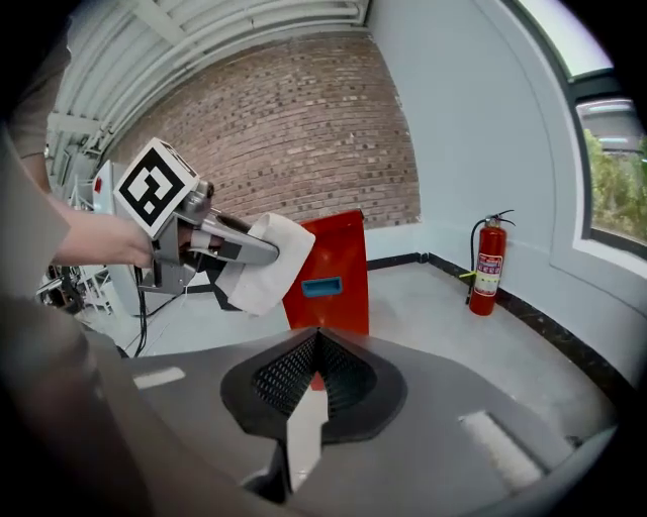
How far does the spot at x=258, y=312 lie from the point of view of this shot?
Close to 21.2 centimetres.

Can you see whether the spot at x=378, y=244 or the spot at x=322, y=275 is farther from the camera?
The spot at x=378, y=244, I'd say.

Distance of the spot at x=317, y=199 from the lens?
Roughly 120.5 centimetres from the viewpoint.

